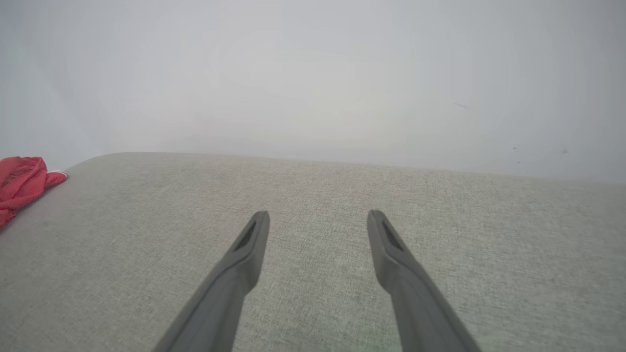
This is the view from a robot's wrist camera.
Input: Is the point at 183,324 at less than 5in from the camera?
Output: yes
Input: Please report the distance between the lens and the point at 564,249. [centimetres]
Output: 16.3cm
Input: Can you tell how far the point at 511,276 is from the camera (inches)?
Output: 6.0in
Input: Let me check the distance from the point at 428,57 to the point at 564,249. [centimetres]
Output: 27.1cm
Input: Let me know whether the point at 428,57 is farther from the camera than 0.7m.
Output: no
